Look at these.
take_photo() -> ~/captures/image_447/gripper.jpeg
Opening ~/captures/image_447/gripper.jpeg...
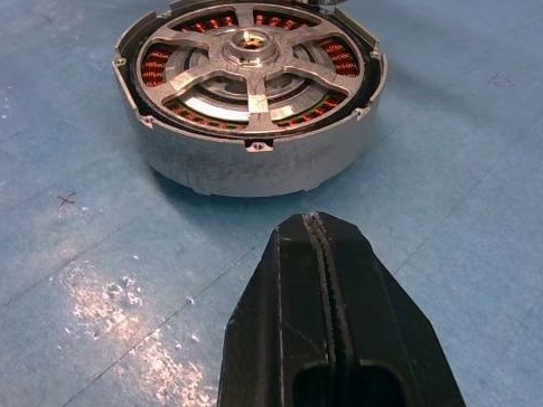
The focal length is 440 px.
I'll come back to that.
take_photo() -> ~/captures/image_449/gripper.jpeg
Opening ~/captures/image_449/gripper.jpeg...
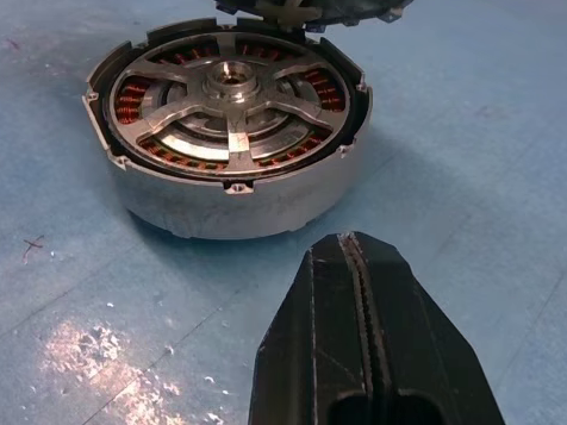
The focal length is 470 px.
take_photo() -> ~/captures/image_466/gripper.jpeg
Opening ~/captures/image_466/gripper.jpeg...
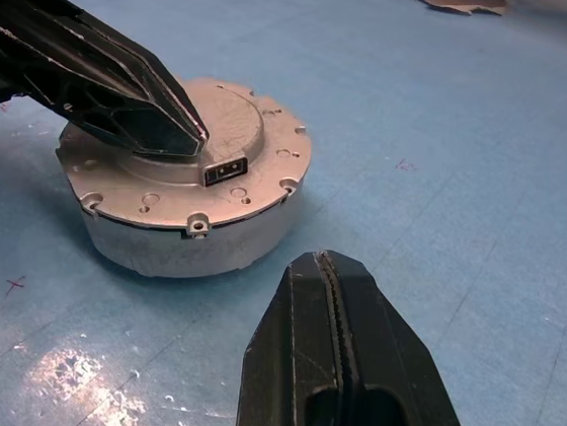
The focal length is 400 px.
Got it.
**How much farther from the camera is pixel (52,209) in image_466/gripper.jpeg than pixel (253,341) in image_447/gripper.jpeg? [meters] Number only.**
0.109

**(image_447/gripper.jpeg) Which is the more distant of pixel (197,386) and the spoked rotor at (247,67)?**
spoked rotor at (247,67)

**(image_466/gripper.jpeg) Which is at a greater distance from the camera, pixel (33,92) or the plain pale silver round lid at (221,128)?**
plain pale silver round lid at (221,128)

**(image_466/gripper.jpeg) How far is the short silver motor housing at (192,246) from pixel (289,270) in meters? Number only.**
0.060

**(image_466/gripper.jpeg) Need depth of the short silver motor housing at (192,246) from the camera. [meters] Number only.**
0.134

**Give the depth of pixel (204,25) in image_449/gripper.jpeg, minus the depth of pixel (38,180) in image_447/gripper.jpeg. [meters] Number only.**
0.026

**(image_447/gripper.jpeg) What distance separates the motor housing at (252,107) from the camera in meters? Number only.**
0.141

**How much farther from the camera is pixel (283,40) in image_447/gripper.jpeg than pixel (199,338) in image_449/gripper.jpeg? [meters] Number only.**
0.026

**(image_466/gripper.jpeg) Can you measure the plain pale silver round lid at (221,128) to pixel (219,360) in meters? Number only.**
0.085

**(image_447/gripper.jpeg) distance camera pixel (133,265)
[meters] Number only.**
0.141

